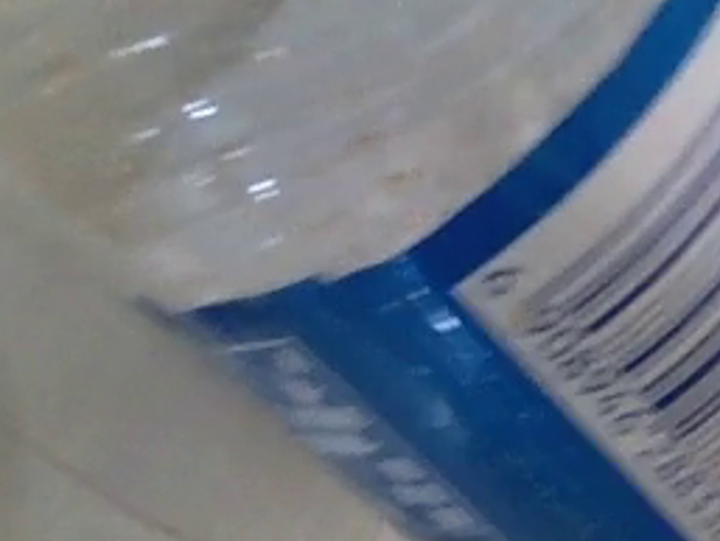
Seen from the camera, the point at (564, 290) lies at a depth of 69 mm.
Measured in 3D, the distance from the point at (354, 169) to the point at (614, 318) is 19 mm.
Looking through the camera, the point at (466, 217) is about 67 mm away.
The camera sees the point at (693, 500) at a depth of 76 mm.
